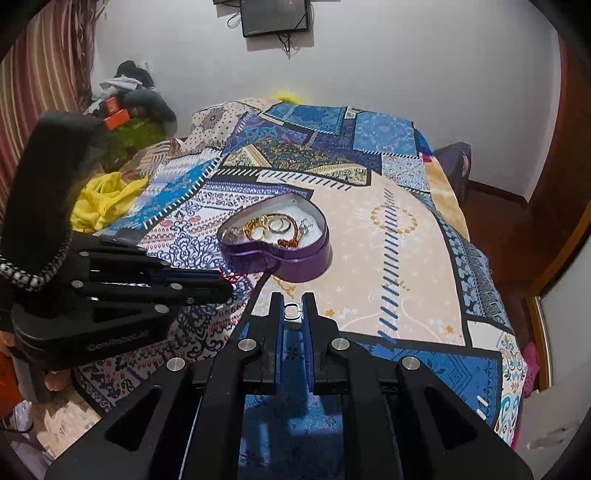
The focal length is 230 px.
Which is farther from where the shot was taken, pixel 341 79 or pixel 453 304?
pixel 341 79

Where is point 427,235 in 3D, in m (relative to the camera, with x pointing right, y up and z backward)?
(0.144, 0.009, -0.203)

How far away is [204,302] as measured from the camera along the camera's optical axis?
0.463 feet

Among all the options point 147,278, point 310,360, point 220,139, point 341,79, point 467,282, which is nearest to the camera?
point 310,360

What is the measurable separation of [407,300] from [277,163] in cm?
26.8

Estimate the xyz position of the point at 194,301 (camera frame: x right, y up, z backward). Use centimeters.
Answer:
(-5.9, -3.6, -13.4)

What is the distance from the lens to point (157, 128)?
140.9 centimetres

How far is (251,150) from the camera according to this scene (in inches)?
14.29

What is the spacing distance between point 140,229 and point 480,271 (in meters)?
0.397

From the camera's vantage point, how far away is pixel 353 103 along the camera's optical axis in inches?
45.45

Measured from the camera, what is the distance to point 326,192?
0.290 metres

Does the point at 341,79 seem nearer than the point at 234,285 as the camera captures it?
No

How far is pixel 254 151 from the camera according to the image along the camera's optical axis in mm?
359

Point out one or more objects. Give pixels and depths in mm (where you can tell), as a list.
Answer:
- small silver ring (293, 310)
- bedspread (388, 222): 223 mm
- red bracelet (229, 277)

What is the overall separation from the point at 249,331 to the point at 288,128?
666mm

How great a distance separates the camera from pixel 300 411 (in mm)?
105

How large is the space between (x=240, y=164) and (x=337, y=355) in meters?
0.335

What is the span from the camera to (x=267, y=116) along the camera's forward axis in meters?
0.631
